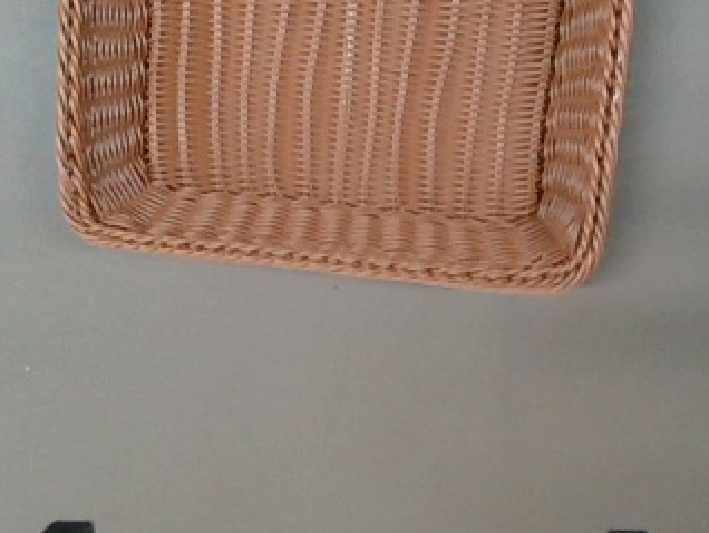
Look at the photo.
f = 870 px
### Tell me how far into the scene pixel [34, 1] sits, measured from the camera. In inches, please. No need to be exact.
23 inches

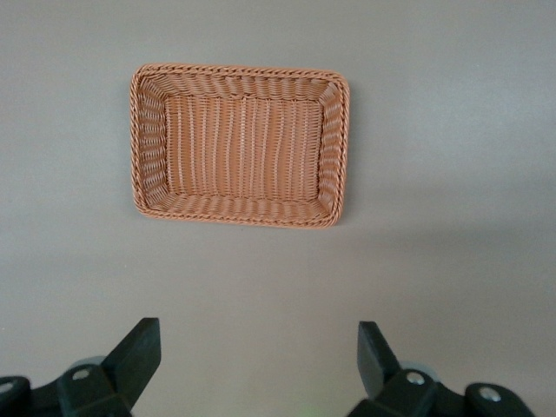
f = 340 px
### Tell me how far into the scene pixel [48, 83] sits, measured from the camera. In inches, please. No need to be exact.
23 inches

